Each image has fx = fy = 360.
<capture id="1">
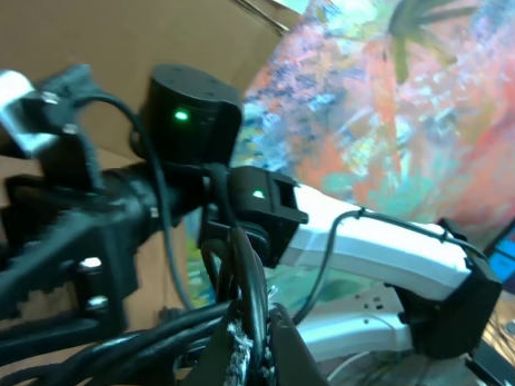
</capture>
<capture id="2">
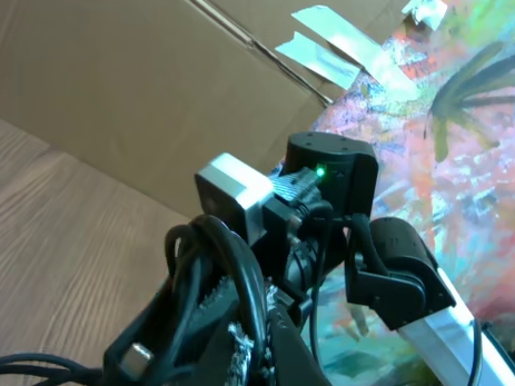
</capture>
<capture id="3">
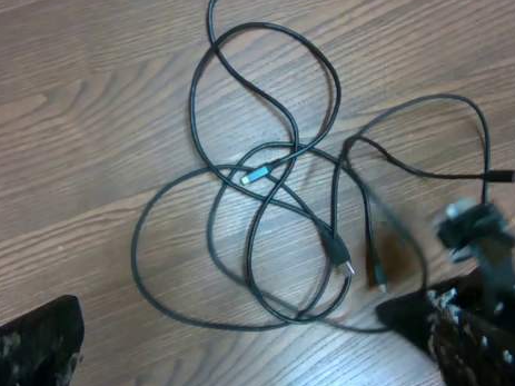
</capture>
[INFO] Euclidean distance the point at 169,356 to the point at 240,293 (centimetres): 9
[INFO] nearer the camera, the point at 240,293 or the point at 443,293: point at 443,293
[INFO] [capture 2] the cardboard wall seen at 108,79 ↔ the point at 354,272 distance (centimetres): 65
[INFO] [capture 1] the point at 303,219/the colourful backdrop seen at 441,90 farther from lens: colourful backdrop seen at 441,90
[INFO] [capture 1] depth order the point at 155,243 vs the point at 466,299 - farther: point at 155,243
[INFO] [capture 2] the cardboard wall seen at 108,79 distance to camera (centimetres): 73
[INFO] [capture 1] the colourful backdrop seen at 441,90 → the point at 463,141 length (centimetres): 22
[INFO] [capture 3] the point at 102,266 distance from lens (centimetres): 34
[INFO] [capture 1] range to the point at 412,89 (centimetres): 92
